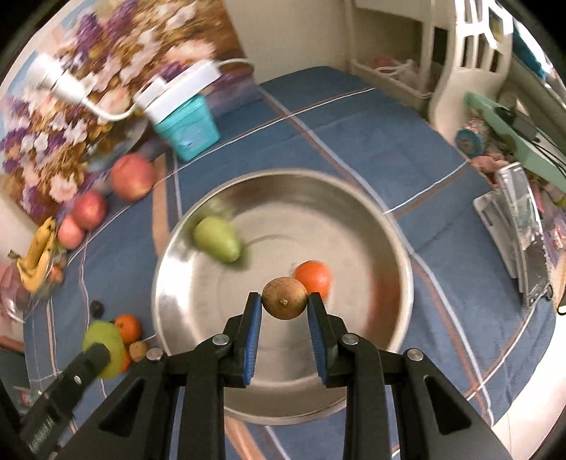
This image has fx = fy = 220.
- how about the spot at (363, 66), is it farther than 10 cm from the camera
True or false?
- true
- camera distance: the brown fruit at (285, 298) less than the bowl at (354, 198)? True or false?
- true
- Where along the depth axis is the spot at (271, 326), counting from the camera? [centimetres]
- The range from the camera to the spot at (271, 326) is 18.0 cm.
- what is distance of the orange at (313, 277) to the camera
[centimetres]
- The camera is separated from the orange at (313, 277) by 15.8 cm.
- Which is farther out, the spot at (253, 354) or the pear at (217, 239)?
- Of the spot at (253, 354) and the pear at (217, 239), the one farther from the camera is the pear at (217, 239).
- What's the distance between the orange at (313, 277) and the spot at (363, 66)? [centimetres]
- In the real scene, the orange at (313, 277) and the spot at (363, 66) are separated by 47.4 cm, point to point.
